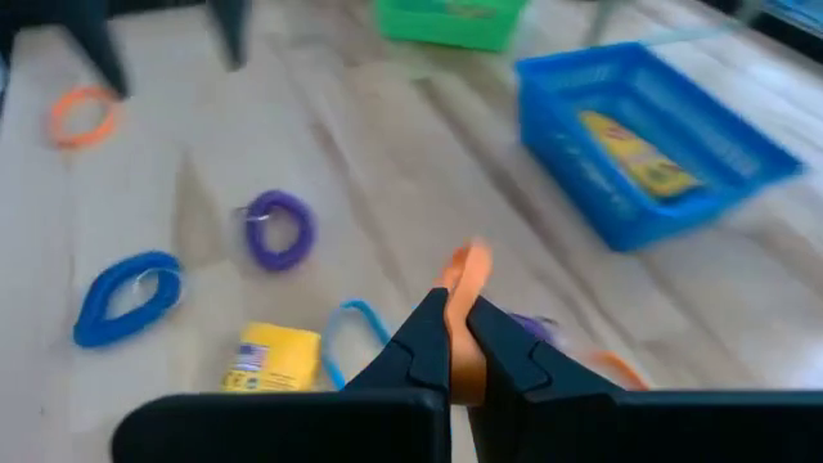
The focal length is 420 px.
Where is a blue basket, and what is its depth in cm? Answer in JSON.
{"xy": [612, 79], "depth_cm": 33.1}
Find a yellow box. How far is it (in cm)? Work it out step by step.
Position in the image: (278, 353)
Endpoints: (235, 357), (318, 357)
Apparent size = 318 - 235 = 83 px
Real size ≈ 3.8 cm
Distance = focal length * real size / apparent size = 420 * 3.8 / 83 = 19.2 cm
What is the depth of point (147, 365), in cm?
20.7
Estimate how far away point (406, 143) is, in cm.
32.2
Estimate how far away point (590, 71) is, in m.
0.320
